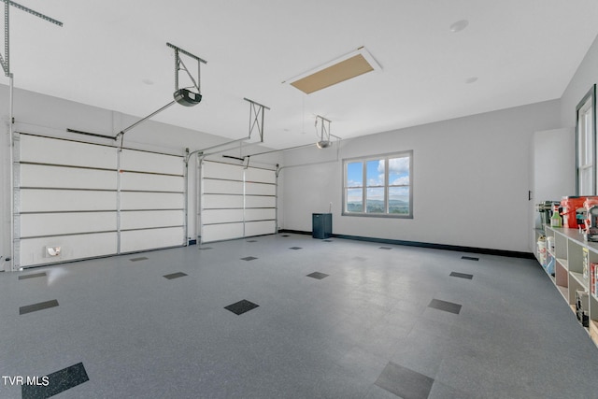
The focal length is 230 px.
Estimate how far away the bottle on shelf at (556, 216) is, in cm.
268.8
